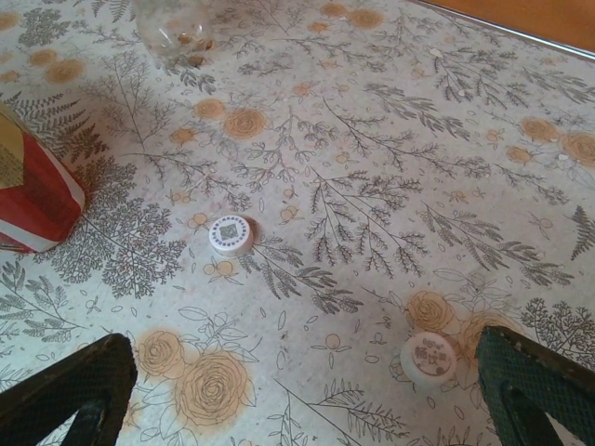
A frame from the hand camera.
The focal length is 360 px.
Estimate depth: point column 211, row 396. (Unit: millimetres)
Approximately 211 millimeters.
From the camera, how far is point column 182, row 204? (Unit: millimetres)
282 millimeters or so.
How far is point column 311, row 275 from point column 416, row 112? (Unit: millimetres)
184 millimeters
